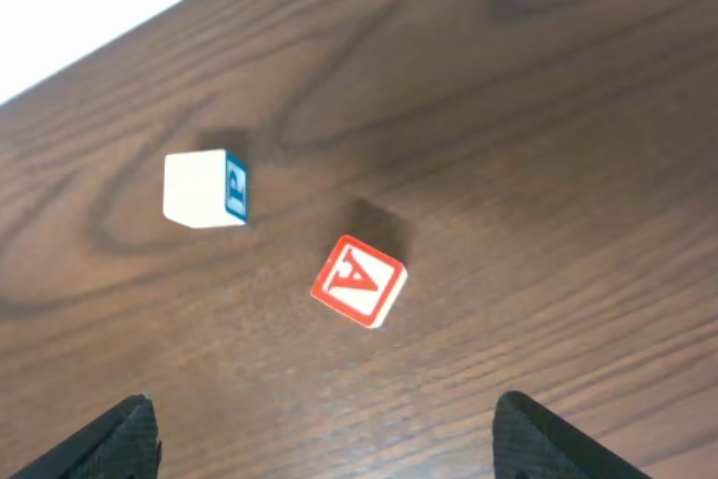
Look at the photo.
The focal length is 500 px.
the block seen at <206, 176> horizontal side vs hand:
Left
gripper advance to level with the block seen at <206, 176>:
14.9 cm
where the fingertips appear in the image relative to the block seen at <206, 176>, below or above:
Below
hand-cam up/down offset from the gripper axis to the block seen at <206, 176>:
0.8 cm up
